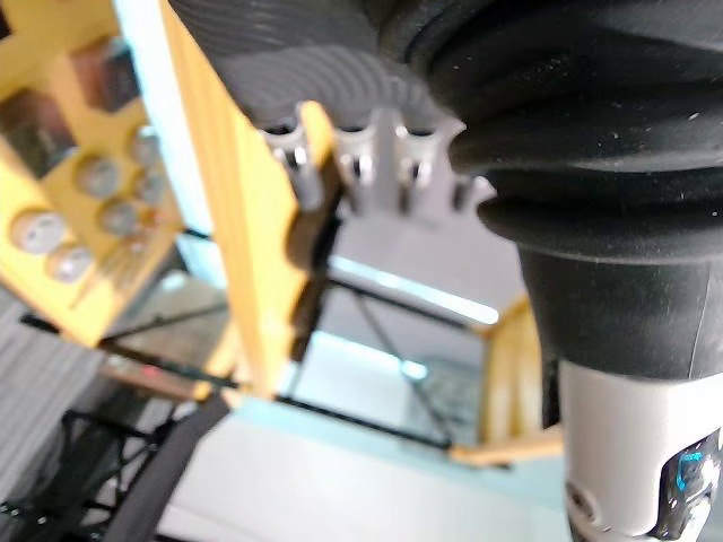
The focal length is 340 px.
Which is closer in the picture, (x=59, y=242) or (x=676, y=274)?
(x=676, y=274)

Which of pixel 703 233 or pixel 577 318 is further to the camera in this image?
pixel 577 318

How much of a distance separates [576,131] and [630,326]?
5.9 cm

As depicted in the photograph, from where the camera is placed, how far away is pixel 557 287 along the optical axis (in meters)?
0.079

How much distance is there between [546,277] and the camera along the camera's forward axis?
79mm

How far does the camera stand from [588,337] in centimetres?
8.2

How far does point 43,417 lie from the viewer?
1.260 m

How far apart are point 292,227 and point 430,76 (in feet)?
1.433

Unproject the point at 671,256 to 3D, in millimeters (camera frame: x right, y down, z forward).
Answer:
(54, -5, 63)

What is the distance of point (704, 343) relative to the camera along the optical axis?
0.292 feet

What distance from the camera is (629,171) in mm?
61

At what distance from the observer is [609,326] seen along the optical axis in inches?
3.34

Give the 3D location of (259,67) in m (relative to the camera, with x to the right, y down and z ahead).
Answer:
(-0.029, -0.053, 0.085)

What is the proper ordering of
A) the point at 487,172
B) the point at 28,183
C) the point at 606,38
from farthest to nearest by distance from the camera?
the point at 28,183 > the point at 487,172 > the point at 606,38

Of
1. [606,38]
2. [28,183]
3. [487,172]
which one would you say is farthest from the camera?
[28,183]

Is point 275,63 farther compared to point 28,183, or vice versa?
point 28,183

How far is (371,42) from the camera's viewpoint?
7.6cm

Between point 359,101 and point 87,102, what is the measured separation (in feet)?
2.996

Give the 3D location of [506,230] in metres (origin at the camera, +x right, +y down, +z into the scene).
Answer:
(0.029, -0.011, 0.076)

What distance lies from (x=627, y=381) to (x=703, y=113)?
2.40 inches

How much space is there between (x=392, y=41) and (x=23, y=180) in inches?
35.00

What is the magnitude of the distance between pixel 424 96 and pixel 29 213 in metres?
0.909

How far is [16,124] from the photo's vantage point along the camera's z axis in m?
0.546
